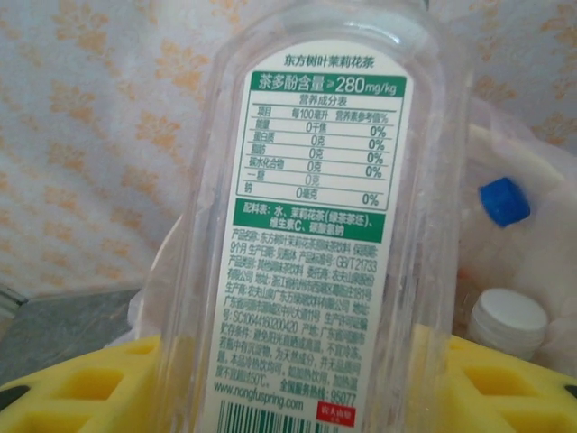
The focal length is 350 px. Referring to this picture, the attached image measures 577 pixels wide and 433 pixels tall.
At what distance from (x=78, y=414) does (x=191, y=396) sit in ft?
0.061

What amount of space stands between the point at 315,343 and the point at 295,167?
32 millimetres

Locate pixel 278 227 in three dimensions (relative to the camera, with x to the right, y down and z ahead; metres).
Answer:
(-0.003, 0.003, 0.066)

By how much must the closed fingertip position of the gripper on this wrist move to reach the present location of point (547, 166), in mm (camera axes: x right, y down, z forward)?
(142, -61, 100)

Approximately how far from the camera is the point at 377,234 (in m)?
0.062

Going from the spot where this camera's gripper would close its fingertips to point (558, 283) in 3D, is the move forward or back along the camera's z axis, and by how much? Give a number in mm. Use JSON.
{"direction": "forward", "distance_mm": 105}

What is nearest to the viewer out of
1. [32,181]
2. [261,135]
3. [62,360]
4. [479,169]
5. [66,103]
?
[261,135]

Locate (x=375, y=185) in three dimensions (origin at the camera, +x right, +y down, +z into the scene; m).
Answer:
(0.015, -0.005, 0.063)

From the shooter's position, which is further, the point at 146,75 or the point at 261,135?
the point at 146,75

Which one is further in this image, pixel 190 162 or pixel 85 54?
pixel 190 162

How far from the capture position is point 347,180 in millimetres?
64

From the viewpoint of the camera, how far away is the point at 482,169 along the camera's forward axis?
0.243 m

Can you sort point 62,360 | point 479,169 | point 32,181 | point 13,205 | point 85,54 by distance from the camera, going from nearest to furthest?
point 479,169 → point 85,54 → point 32,181 → point 13,205 → point 62,360

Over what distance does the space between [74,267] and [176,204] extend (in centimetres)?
31.3

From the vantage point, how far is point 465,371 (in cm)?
6.9

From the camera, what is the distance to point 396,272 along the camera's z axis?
61mm

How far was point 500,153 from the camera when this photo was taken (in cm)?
22.2

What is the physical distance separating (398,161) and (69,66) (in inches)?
16.26

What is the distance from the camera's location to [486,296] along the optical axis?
223mm

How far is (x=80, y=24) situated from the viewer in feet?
1.075

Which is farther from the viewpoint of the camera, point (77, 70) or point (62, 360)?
point (62, 360)

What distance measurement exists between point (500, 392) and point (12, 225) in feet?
2.354

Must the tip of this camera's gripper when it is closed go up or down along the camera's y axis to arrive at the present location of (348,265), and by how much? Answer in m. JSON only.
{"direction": "up", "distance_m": 0.026}

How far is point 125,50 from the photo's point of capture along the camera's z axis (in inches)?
13.54

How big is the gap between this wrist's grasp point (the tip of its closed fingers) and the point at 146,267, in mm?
619

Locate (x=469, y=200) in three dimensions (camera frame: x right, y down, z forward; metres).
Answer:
(0.128, -0.009, 0.254)
